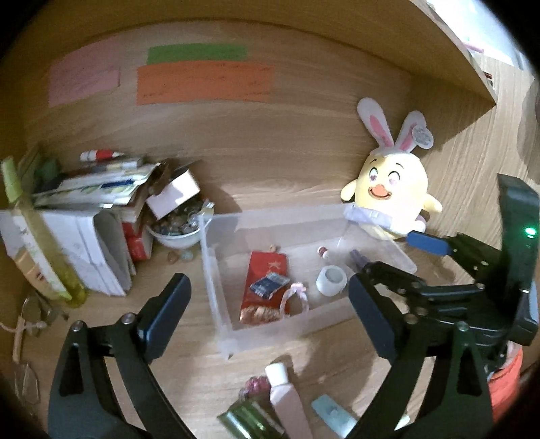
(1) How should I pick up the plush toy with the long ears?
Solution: Grip it gently around its soft, round body rather than pulling on its ears.
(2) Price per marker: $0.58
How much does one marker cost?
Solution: $0.58
(3) From where the camera sits, does the point @ (270,286) lie nearer than the spot at pixel (411,199)? (yes/no)
Solution: Yes
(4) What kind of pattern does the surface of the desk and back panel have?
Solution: It has a light brown wood-grain pattern.
(5) Please tell me the depth of the spot at pixel (408,70) as seen from the camera. Answer in cm. No need to be exact.
Solution: Approximately 28 centimetres
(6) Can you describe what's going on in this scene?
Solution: A cluttered wooden desk holds a clear plastic bin with a few small items inside, a stack of books and papers, and a yellow plush toy with bunny ears. Several pens or markers lie in the foreground, and dark mechanical parts reach in from the bottom and right.
(7) What's the depth of the spot at pixel (192,191) in this frame (cm)? No need to be exact.
Solution: Approximately 26 centimetres
